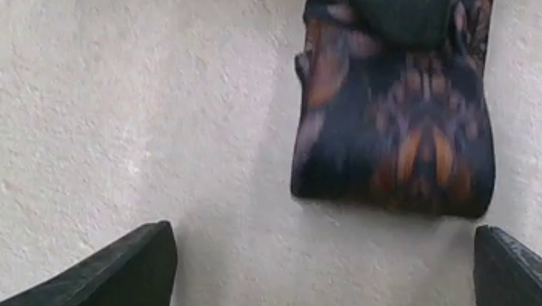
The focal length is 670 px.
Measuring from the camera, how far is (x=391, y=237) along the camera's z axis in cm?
15.4

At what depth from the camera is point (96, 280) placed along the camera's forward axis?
112 mm

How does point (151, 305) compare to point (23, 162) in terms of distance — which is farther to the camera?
point (23, 162)

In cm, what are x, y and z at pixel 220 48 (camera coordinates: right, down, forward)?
(-1.2, -2.6, 16.6)

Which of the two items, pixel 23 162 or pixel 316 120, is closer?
pixel 316 120

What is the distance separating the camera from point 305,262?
0.16 m

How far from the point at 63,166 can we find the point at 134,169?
0.02 meters

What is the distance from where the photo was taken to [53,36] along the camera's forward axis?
17.4 centimetres

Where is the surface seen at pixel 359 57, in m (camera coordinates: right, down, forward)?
(0.018, -0.019, 0.133)

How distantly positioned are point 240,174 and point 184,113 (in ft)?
0.07

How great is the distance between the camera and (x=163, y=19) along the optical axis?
17.0 centimetres

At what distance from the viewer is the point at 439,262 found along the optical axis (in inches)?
5.97

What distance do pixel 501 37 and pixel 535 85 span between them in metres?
0.01

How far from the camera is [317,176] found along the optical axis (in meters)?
0.14

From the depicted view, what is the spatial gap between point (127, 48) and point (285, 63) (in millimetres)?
40

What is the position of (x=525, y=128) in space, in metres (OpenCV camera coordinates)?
(0.061, -0.006, 0.152)

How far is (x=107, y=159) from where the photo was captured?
0.17 metres

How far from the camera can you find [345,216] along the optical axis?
0.513ft

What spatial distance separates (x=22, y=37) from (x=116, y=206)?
0.164 ft

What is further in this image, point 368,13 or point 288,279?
point 288,279

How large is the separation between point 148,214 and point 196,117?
0.03 metres
